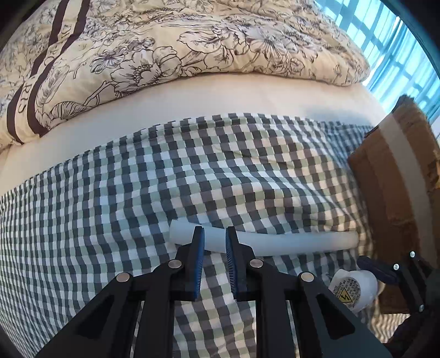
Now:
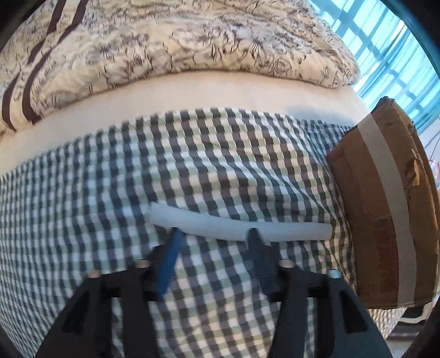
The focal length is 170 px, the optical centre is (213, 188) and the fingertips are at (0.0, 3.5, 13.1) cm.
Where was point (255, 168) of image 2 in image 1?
[280, 178]
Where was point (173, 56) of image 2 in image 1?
[183, 60]
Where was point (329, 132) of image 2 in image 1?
[348, 133]
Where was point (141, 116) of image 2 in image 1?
[154, 126]
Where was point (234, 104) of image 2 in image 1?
[252, 108]
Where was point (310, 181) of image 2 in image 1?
[335, 188]
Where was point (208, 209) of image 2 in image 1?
[233, 224]
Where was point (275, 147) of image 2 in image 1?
[298, 153]
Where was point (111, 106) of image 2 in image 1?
[120, 116]
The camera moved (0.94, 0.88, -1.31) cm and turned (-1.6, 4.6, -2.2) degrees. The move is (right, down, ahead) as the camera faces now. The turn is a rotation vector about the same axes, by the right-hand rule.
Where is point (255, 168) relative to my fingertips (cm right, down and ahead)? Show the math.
In image 1: (280, 178)
Lens distortion: too large to triangulate
Depth ~ 18.6 cm
Right of the camera ~ 4.8 cm
Down from the camera ~ -2.2 cm
Offset = (right, down, depth) - fingertips = (4.8, -2.2, 18.6) - (0.0, 3.5, 13.1) = (4.8, -5.7, 5.5) cm
Between the fingers? no
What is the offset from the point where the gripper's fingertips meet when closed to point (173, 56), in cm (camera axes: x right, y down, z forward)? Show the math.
In image 1: (183, 60)
Lens distortion: too large to triangulate
Depth ~ 19.7 cm
Right of the camera ~ -6.0 cm
Down from the camera ~ -20.2 cm
Offset = (right, down, depth) - fingertips = (-6.0, -20.2, 19.7) - (0.0, 3.5, 13.1) = (-6.0, -23.7, 6.6) cm
Between the fingers? no
